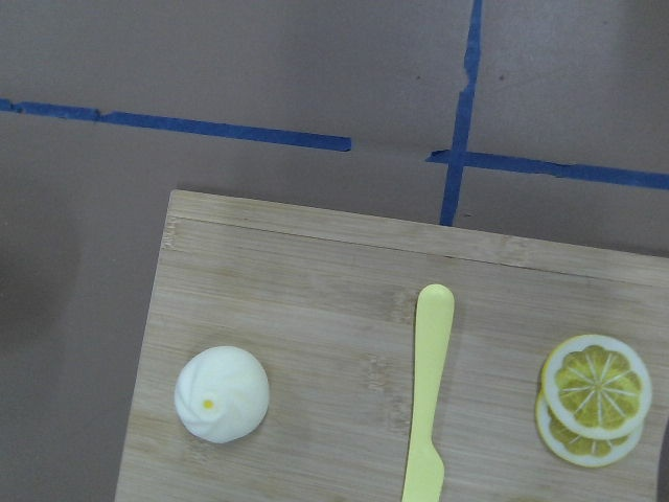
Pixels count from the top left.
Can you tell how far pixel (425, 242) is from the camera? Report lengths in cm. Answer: 30.6 centimetres from the camera.
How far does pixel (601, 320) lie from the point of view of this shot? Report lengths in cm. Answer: It's roughly 28.4 centimetres from the lens.
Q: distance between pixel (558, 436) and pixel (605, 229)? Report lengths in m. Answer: Straight line: 0.130 metres.
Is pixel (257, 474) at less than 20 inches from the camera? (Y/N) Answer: Y
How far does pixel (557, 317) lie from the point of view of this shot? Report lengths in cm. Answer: The camera is 28.9 centimetres from pixel (557, 317).
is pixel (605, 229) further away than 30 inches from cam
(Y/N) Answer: N
